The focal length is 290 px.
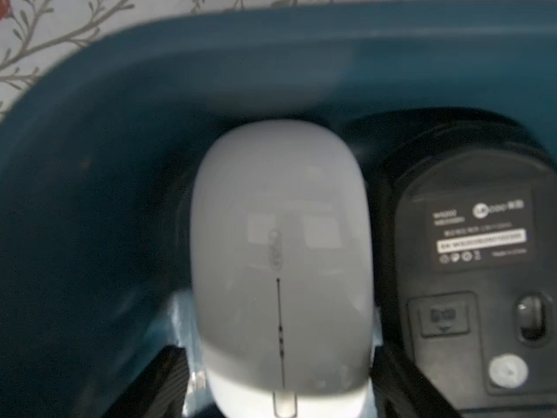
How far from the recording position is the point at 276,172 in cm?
8.6

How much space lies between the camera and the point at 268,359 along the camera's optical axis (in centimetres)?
9.2

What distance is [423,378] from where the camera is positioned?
0.260 feet

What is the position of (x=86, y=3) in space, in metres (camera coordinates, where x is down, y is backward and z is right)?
(-0.070, -0.103, -0.070)

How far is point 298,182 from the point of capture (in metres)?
0.086

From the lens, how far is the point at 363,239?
0.285ft

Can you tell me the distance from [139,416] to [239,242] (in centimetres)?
4.4

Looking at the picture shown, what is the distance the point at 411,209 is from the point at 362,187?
0.015m

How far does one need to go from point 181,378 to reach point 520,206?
113 millimetres

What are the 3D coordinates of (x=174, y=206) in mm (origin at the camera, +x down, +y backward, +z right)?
(-1, -113, -40)

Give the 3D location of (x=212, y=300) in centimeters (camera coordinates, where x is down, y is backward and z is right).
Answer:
(2.6, -9.1, -2.0)

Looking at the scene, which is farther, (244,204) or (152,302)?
(152,302)

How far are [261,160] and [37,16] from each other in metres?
0.100

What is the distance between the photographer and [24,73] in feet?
0.352

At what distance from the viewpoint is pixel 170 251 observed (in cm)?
11.6

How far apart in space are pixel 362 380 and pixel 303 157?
68 millimetres

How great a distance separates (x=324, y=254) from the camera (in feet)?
0.280

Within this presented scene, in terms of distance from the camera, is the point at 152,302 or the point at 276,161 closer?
the point at 276,161

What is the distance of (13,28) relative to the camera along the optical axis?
105 millimetres

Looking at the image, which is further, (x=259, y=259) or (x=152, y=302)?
(x=152, y=302)

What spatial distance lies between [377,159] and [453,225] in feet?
0.109
